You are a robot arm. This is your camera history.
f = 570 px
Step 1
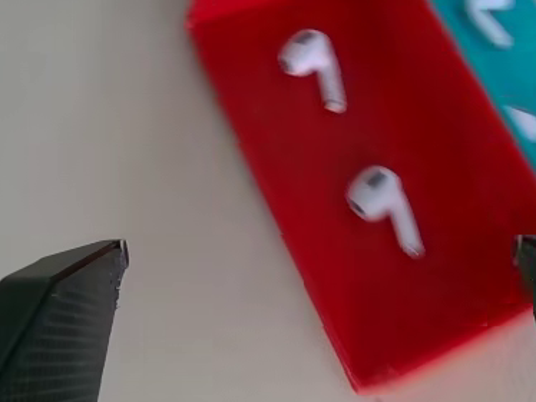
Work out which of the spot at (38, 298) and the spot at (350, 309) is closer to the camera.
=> the spot at (38, 298)
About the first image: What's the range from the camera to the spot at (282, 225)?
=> 21.3 centimetres
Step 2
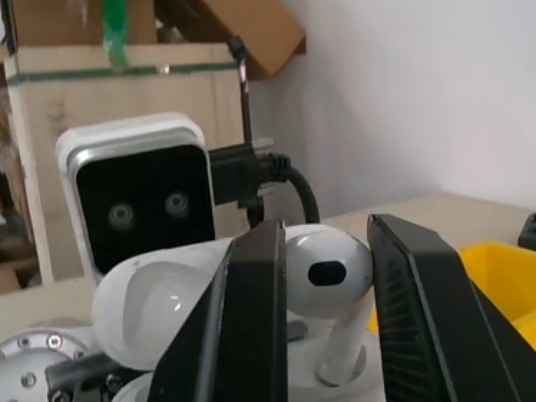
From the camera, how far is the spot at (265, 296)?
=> 6.9 centimetres
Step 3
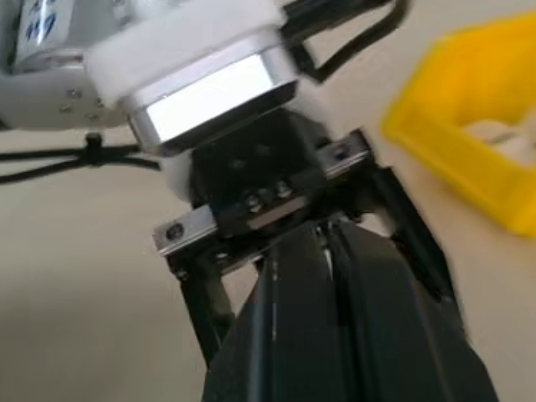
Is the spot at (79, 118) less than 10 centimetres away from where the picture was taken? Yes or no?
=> no
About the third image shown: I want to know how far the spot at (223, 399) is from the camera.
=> 6.2 centimetres
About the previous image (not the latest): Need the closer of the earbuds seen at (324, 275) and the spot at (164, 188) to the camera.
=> the earbuds seen at (324, 275)
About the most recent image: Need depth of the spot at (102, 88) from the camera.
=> 15.8 centimetres
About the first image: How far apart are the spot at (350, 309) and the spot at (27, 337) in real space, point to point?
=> 15.0 centimetres
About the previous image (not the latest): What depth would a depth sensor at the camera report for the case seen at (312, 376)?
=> 10.6 centimetres
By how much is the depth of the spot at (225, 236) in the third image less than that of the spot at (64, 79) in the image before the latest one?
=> 80.0 centimetres
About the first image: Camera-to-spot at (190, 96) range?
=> 23.0 centimetres
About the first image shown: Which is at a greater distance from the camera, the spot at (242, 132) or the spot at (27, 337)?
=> the spot at (242, 132)
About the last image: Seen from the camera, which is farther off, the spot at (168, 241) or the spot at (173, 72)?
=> the spot at (168, 241)
